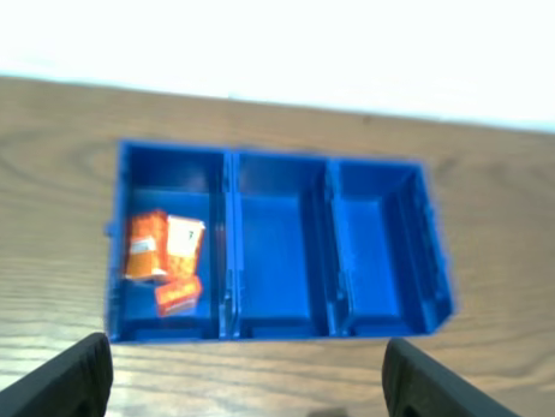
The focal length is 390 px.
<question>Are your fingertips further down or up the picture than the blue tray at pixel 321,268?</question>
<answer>down</answer>
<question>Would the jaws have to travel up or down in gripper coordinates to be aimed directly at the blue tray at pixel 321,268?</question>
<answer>down</answer>
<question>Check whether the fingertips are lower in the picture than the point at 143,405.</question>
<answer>no</answer>
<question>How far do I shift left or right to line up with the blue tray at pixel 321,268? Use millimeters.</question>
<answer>right 64mm</answer>
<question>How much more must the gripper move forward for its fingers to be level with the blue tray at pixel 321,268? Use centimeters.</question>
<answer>25cm</answer>
